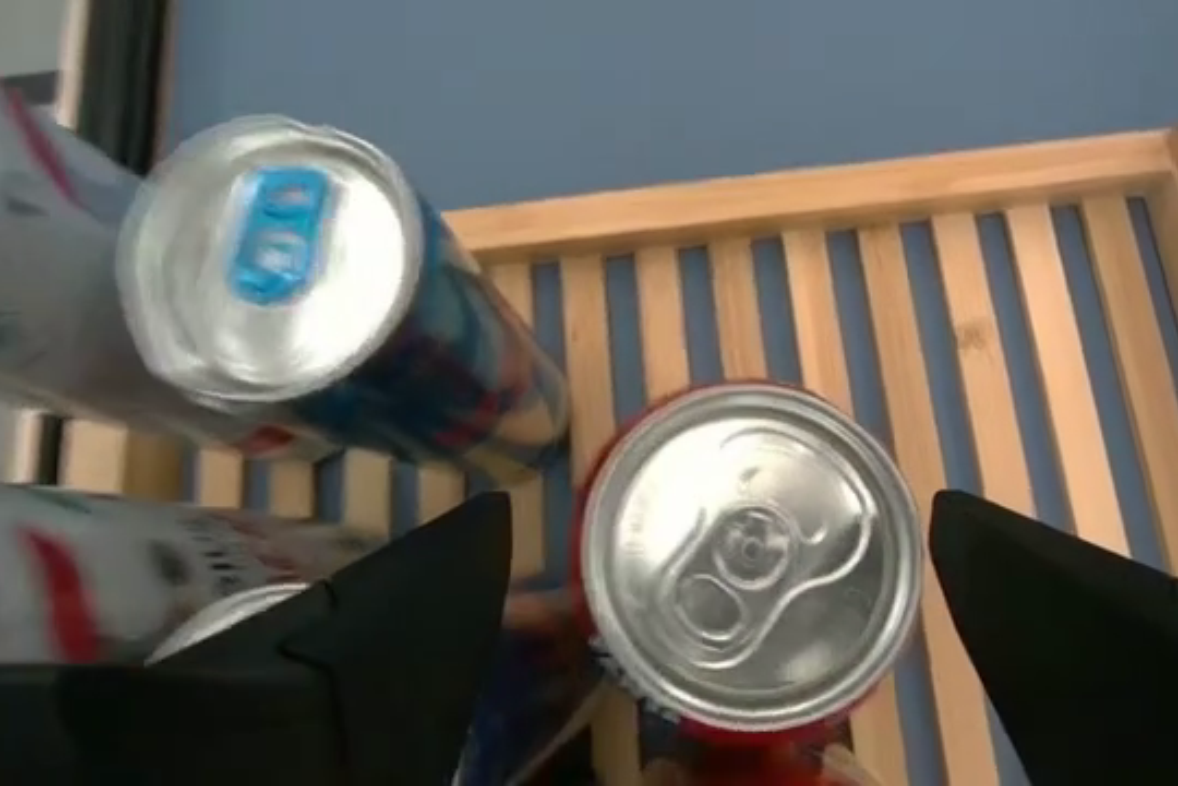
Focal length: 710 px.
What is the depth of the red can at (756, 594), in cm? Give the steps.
Real size ≈ 6.2 cm
Endpoints: (722, 384), (780, 733)
Size in the image = √((780 - 722)² + (733 - 384)²) = 354 px
Distance from the camera = focal length × real size / size in the image = 710 × 6.2 / 354 = 12.4 cm
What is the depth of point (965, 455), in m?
0.248
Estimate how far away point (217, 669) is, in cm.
5.6
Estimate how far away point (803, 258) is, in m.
0.261
